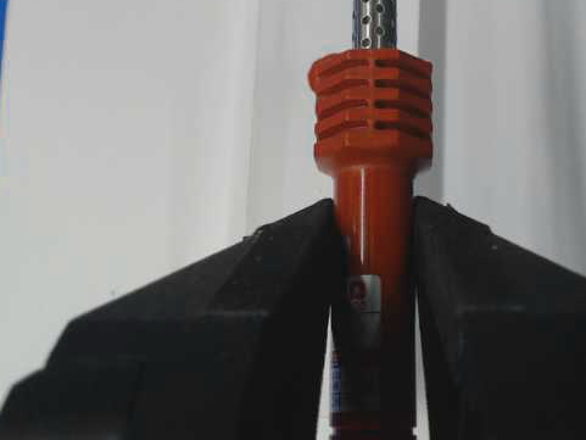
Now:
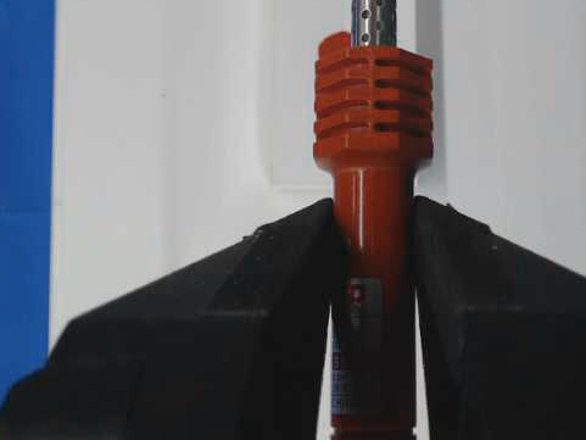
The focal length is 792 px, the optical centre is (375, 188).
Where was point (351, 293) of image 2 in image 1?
moved
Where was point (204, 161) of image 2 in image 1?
hidden
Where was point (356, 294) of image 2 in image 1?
moved
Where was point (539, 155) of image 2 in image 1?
hidden
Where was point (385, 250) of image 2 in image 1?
moved
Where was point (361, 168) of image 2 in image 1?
moved
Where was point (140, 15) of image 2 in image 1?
[92, 180]
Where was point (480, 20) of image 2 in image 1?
[487, 203]
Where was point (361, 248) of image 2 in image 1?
moved
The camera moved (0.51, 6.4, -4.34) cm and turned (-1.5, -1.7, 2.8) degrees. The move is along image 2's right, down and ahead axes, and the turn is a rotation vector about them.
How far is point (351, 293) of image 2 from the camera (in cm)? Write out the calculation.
Match in image 1: it moved, so can't triangulate
Depth by eye ≈ 14.4 cm
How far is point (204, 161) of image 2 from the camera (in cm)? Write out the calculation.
Match in image 1: hidden, so can't triangulate
Depth by eye ≈ 30.8 cm
